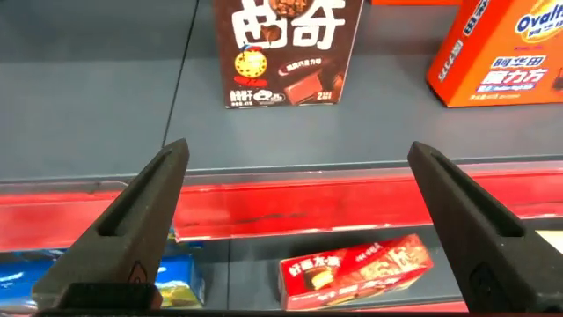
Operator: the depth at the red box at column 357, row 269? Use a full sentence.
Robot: The red box at column 357, row 269 appears at a camera distance of 17.0 inches.
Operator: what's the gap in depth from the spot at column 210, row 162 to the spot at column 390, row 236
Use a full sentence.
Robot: From the camera, the spot at column 390, row 236 is more distant than the spot at column 210, row 162 by 12.4 inches.
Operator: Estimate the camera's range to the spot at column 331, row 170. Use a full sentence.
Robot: As far as I can tell, the spot at column 331, row 170 is 7.4 inches from the camera.
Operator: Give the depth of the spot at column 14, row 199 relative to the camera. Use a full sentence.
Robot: The camera is separated from the spot at column 14, row 199 by 6.9 inches.
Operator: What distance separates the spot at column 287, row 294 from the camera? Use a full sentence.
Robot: The spot at column 287, row 294 appears at a camera distance of 16.1 inches.
